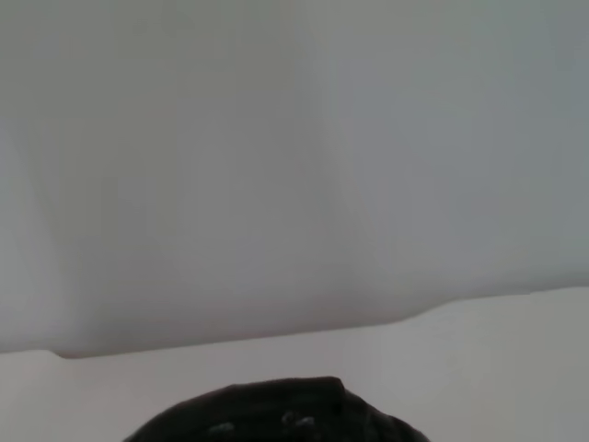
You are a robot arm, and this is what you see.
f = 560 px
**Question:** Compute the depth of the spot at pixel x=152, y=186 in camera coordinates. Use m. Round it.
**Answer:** 0.48 metres.

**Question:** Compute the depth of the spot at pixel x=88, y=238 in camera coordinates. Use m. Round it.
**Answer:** 0.52 metres.

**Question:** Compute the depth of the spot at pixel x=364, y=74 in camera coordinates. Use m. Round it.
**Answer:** 0.40 metres.

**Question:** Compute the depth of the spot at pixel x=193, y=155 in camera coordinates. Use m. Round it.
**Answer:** 0.46 metres.

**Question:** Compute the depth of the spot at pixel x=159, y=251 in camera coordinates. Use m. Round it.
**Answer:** 0.51 metres.

